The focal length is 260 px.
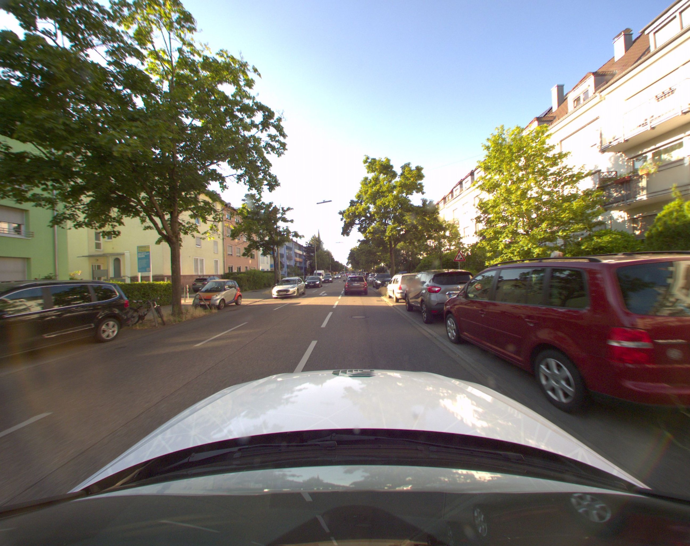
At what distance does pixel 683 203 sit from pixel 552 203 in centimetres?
384

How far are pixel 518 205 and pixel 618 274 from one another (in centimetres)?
1259

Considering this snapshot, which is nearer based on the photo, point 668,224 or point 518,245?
point 668,224

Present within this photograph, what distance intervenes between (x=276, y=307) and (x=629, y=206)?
18032 millimetres

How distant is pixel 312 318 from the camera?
914cm

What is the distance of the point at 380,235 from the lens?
57.1ft

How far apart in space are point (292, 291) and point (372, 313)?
33.2 feet

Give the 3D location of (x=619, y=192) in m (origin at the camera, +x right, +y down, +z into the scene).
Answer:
(13.02, -3.75, 12.47)

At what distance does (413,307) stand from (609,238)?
351 inches

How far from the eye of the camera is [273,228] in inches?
953

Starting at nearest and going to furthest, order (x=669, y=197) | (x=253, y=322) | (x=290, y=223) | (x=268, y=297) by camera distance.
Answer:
(x=253, y=322) < (x=669, y=197) < (x=268, y=297) < (x=290, y=223)

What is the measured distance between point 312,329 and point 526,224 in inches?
464

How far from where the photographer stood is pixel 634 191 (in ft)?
38.6

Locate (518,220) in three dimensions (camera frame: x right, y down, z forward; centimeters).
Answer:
(892, -263, 1364)

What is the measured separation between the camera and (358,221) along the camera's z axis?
19.6 m

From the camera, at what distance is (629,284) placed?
234 centimetres

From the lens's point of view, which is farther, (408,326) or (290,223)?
(290,223)

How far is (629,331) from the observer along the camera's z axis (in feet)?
7.58

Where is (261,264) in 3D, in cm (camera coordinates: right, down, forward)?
(-1814, -151, 5291)

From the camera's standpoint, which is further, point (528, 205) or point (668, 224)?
point (528, 205)

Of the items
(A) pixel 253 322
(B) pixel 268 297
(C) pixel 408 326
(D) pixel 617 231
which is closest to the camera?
(C) pixel 408 326

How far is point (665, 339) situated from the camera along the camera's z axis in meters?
2.16

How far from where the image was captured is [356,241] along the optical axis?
72.9 ft
